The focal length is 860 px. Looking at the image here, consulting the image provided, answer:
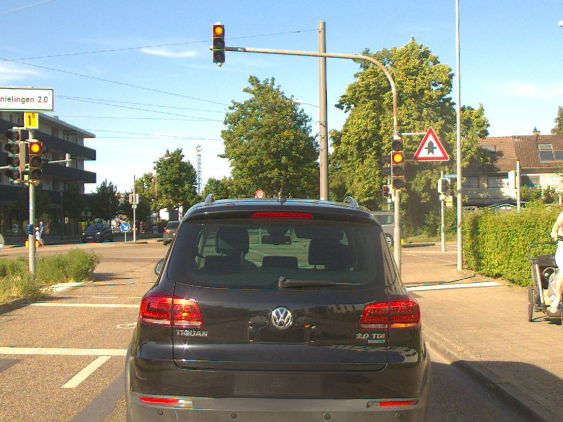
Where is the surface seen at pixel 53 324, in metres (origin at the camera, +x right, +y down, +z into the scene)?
(-3.35, 1.59, 12.71)

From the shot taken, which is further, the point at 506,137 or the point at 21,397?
the point at 506,137

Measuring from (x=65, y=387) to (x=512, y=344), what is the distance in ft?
16.9

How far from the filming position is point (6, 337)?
11.2 meters

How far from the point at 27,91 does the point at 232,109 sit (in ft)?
163

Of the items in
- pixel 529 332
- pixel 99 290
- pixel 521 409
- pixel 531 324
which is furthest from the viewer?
pixel 99 290

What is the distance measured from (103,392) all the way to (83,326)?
5009 millimetres

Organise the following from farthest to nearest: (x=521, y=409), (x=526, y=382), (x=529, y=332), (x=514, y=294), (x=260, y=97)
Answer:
1. (x=260, y=97)
2. (x=514, y=294)
3. (x=529, y=332)
4. (x=526, y=382)
5. (x=521, y=409)

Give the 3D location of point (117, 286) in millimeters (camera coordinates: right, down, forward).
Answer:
(-3868, 1695, 20392)

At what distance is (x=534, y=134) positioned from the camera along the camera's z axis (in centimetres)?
7721

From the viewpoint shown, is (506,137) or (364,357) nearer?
(364,357)

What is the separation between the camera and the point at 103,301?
647 inches

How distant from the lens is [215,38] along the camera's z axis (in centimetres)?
1940

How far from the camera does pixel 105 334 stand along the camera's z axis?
11.7m

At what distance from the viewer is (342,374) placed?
4790mm

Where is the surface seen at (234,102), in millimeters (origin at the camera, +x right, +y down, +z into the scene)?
(-3741, -8268, 69036)

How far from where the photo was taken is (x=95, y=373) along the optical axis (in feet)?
28.5

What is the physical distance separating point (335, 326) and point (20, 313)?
10481 millimetres

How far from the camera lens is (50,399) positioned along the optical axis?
744 cm

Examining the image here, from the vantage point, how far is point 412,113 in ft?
163

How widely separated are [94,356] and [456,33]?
54.4ft

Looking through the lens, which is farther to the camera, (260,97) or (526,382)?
(260,97)

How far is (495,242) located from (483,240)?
95 centimetres
